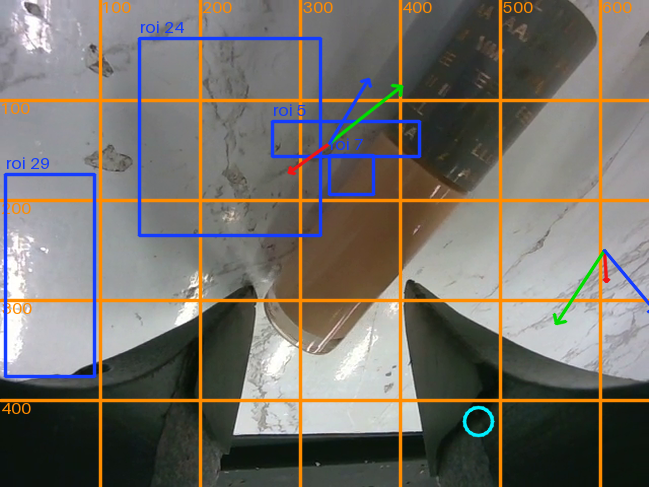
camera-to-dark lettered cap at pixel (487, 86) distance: 10 cm
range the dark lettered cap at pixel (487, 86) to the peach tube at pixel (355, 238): 5 cm
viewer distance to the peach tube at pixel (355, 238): 12 cm
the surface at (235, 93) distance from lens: 11 cm
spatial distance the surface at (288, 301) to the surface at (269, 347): 5 cm
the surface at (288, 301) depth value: 13 cm
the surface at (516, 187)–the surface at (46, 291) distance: 17 cm
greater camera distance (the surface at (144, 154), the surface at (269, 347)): the surface at (269, 347)
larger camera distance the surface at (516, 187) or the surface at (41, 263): the surface at (516, 187)
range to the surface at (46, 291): 13 cm
